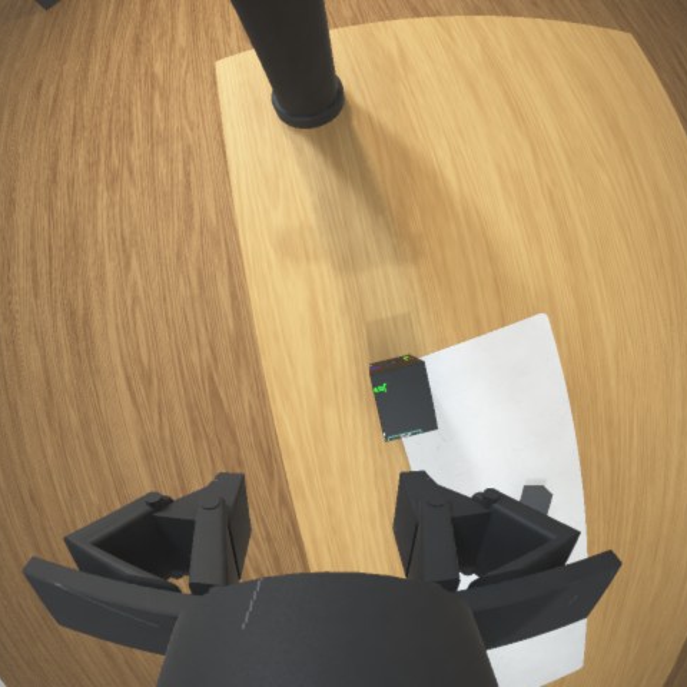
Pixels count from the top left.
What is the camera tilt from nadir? 4°
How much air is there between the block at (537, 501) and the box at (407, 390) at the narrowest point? 17cm
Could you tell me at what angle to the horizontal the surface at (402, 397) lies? 0°
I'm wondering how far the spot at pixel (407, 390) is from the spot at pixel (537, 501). 24cm
